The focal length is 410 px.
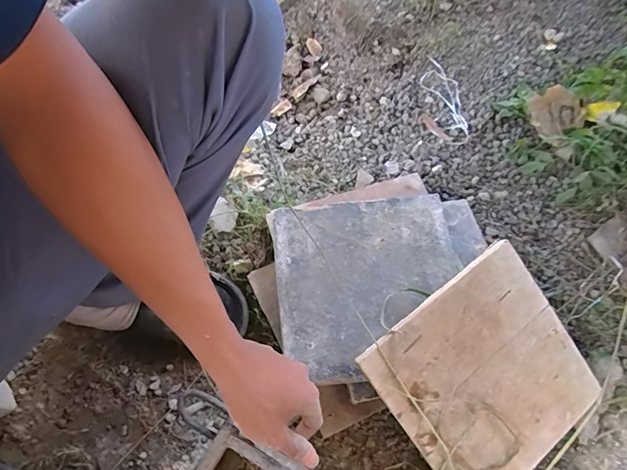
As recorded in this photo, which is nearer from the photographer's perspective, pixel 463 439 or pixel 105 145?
pixel 105 145

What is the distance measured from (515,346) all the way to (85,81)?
20.57 inches

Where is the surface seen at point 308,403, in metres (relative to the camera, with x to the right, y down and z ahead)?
(-0.004, 0.154, 0.367)

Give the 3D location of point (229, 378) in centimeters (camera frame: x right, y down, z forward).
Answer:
(-7.0, 11.9, 33.0)

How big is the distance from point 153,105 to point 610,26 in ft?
2.931

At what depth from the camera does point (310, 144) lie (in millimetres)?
738

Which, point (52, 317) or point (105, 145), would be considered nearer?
point (105, 145)

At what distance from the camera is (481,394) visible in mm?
492

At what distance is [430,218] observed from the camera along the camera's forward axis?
59.7 centimetres

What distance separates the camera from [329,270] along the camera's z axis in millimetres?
557

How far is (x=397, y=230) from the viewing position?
58.9 cm

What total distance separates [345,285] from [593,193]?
43.4 centimetres

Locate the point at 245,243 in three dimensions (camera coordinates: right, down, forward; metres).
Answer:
(-0.105, 0.015, 0.630)

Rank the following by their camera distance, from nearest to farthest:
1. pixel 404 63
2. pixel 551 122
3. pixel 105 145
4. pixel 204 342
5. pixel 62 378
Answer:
pixel 105 145
pixel 204 342
pixel 62 378
pixel 551 122
pixel 404 63

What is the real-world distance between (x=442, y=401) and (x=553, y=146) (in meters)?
0.465

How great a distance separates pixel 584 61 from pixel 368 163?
0.426m

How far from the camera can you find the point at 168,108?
0.297 m

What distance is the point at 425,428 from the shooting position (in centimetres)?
47.3

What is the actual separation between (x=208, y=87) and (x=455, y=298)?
14.21 inches

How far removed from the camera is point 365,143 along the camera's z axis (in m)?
0.726

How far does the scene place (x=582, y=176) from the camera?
68.0cm

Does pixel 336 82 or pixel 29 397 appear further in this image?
pixel 336 82

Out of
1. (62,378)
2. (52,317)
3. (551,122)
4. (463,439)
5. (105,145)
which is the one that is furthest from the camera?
(551,122)
